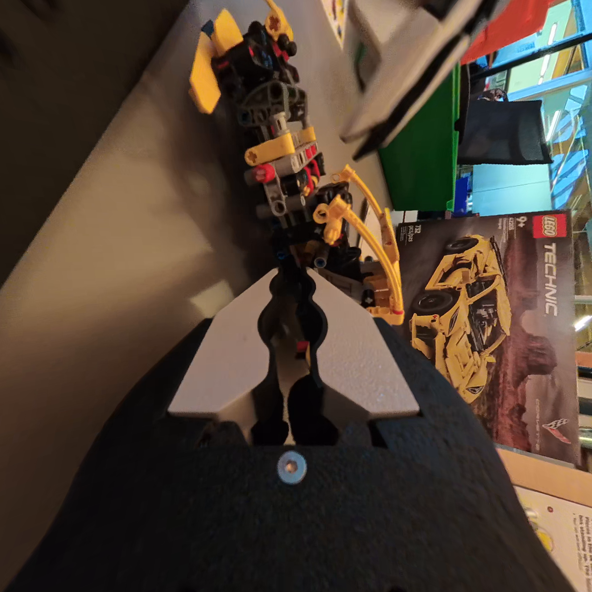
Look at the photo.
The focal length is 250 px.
the surface at (436, 372)/the green bin seen at (422, 166) closer to camera: The surface at (436, 372).
the surface at (569, 229) depth estimate: 39.3 cm.
depth order the surface at (252, 306) vs the surface at (460, 318) - farther: The surface at (460, 318).
